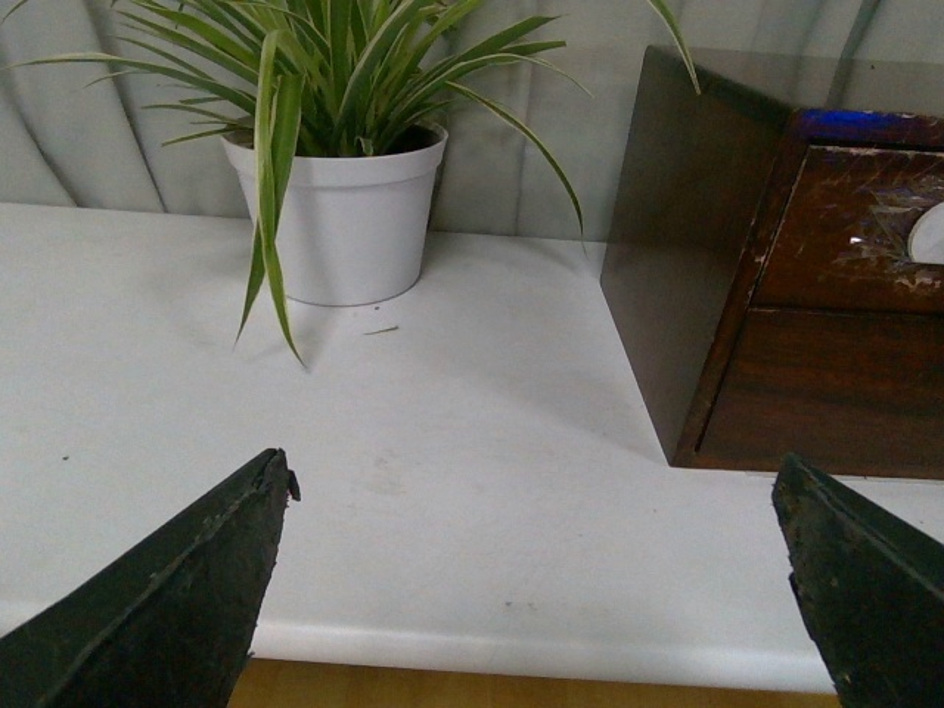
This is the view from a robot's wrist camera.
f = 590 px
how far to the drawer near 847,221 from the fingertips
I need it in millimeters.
About 252 millimeters.
